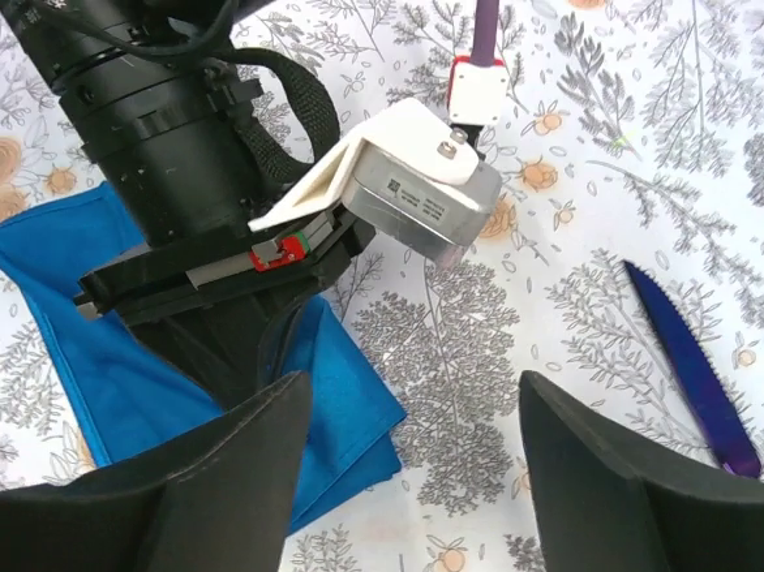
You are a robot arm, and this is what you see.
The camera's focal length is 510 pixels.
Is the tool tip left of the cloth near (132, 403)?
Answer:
no
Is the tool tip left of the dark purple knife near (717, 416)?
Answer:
yes
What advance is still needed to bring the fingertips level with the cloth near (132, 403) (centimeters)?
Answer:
6.1 centimeters
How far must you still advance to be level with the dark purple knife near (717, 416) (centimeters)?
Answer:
4.1 centimeters
